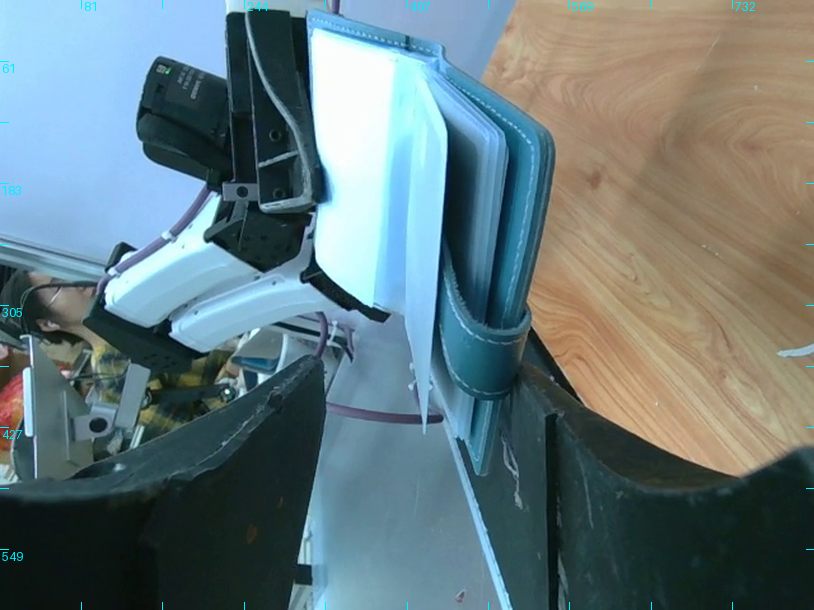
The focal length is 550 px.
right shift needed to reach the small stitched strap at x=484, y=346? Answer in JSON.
{"result": true}

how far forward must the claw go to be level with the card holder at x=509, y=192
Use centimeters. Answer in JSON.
{"result_cm": 1.4}

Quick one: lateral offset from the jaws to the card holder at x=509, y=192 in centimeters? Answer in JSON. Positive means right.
{"right_cm": 2.1}

